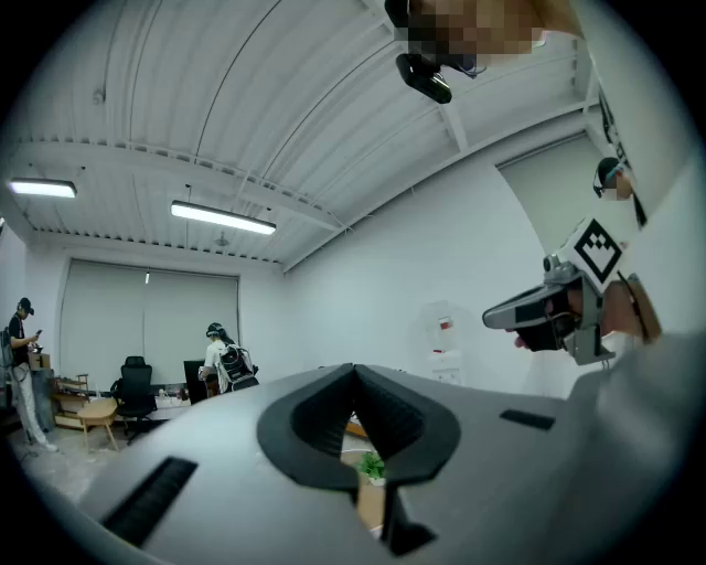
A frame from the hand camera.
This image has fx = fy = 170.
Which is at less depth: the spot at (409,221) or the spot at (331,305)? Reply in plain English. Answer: The spot at (409,221) is closest.
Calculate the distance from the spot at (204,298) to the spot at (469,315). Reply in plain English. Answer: Straight line: 4.23 m.
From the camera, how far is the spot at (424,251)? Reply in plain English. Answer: I'd estimate 1.86 m.
